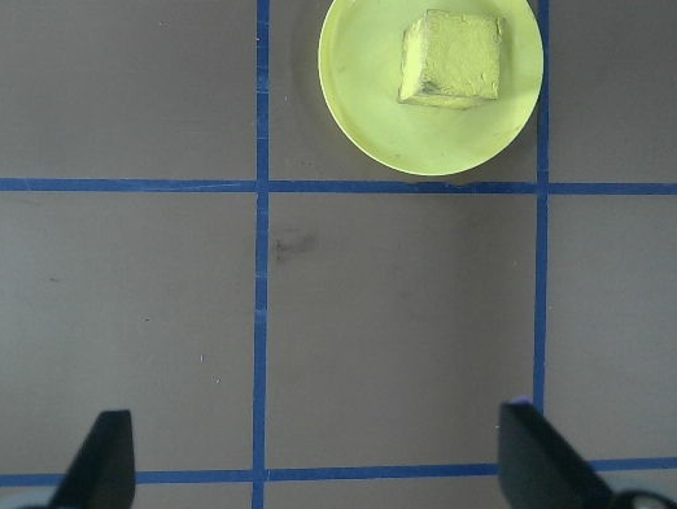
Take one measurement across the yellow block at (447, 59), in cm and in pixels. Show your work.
Real size ≈ 7.4 cm
Opposite edges: (403, 55), (500, 64)
Size in the image = √((500 - 403)² + (64 - 55)²) = 97 px
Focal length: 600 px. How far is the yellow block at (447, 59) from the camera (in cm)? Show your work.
Distance from the camera = focal length × real size / size in the image = 600 × 7.4 / 97 = 45.8 cm
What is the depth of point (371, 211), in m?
0.497
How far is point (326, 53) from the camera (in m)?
0.482
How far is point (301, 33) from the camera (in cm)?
49.1
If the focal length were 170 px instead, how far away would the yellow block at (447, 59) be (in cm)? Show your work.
Distance from the camera = focal length × real size / size in the image = 170 × 7.4 / 97 = 13.0 cm
